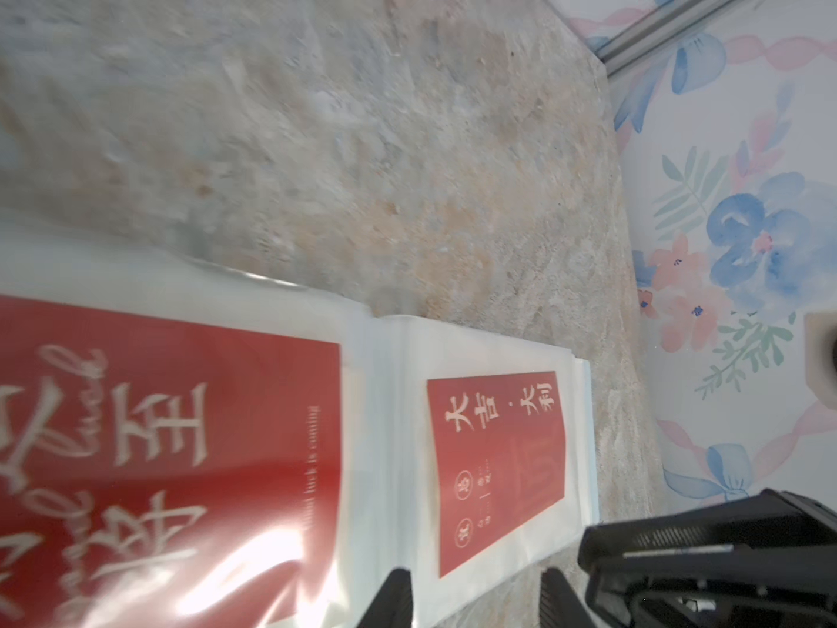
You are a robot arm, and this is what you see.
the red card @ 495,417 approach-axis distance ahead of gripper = 0.140 m.
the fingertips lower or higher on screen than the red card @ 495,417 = Lower.
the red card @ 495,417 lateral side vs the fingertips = Right.
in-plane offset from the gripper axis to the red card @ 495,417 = 0.011 m right / 0.053 m down.
